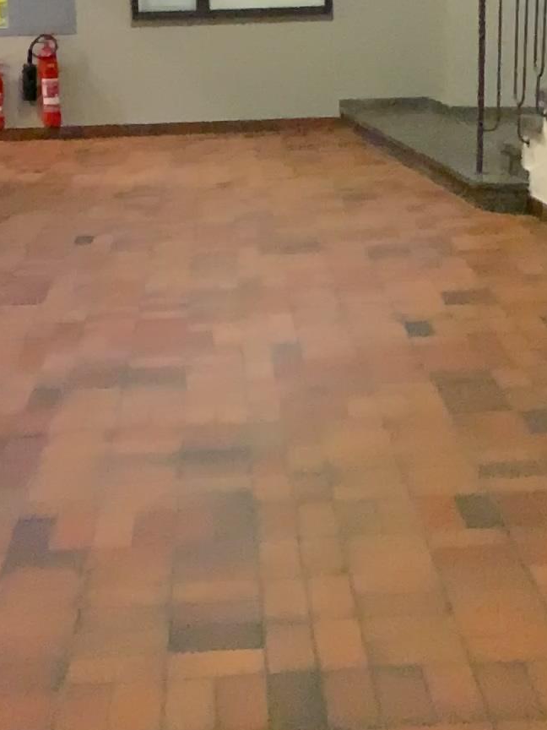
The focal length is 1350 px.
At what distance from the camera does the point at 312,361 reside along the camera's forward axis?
464 centimetres

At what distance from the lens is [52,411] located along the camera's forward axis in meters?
4.22

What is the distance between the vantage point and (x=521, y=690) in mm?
2596

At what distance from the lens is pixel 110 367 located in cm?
465

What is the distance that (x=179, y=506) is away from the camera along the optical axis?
349 centimetres

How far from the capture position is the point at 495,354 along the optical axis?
4.62m

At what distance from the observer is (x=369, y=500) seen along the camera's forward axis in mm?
3494

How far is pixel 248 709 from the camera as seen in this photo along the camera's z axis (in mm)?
2574

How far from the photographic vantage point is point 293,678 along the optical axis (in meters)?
2.68
